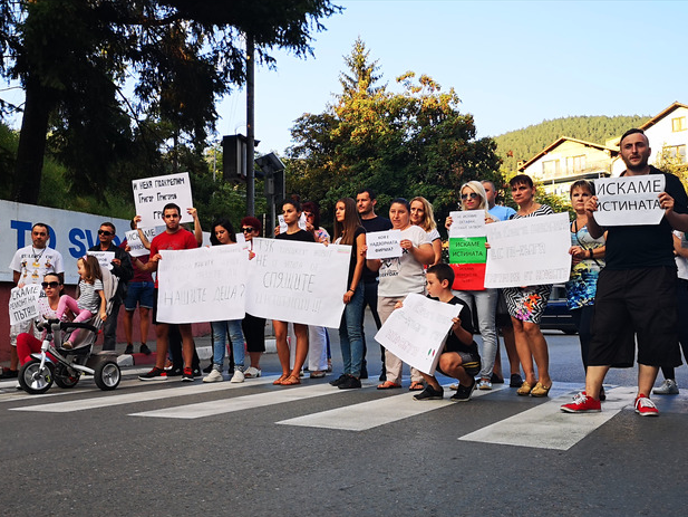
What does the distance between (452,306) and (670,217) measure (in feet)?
6.31

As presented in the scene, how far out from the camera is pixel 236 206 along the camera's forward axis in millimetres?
41416

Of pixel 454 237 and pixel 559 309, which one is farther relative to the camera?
pixel 559 309

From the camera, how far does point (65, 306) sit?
8788 mm

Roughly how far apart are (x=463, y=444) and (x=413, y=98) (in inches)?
1748

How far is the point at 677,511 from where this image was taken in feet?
11.9

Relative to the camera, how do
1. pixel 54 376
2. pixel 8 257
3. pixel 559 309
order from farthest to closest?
pixel 559 309 > pixel 8 257 > pixel 54 376

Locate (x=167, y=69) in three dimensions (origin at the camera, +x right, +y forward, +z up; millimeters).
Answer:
(-4338, 20316, 4641)

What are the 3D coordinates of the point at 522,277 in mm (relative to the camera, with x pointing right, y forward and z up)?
(1683, 7999, -181)

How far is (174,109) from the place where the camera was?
20773 millimetres

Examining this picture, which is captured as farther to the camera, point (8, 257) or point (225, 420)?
point (8, 257)

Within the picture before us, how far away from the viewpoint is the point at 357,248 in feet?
30.3

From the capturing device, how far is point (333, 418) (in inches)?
248

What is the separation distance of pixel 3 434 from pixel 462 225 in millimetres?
5002

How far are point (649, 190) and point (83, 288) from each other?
22.5ft

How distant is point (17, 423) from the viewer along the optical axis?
5976 millimetres

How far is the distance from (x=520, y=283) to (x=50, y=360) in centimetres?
476

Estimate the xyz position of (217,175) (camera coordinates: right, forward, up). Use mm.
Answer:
(-10414, 68286, 6820)

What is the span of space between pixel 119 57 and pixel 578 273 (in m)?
14.7

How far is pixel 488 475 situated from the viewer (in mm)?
4300

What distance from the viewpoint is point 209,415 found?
6.34m

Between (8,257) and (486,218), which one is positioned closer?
(486,218)

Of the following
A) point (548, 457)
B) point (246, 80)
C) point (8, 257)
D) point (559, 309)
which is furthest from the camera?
point (559, 309)
